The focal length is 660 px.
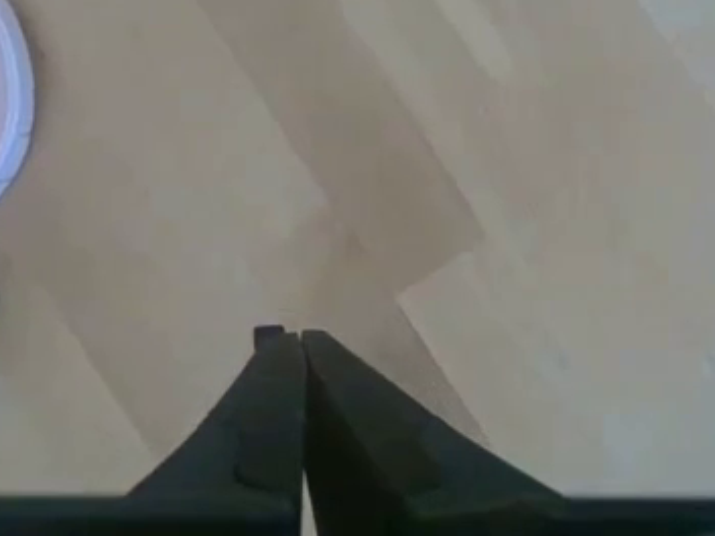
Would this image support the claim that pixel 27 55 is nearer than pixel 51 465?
Yes

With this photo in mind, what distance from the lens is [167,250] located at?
297mm

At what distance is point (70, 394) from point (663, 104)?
293 mm

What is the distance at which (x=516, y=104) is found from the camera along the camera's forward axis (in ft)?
0.92

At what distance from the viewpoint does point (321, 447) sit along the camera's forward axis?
0.282ft

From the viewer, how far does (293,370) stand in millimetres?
89

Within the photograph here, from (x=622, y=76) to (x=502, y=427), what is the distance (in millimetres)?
153

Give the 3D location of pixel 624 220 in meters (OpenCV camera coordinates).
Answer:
(0.106, -0.019, 0.286)

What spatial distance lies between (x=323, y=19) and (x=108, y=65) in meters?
0.10

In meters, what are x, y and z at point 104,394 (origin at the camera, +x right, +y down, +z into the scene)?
(-0.125, 0.063, 0.310)

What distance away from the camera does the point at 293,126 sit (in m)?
0.29

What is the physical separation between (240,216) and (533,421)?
0.512 feet

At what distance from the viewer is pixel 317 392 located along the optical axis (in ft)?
0.28

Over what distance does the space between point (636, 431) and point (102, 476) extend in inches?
9.74

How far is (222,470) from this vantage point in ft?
0.20

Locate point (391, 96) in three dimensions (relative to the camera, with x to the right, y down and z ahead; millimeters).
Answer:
(13, -72, 282)

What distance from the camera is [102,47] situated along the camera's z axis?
0.28m

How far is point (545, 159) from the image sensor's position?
283mm

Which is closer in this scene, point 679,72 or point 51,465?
point 679,72

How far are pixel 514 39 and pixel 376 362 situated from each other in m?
0.15
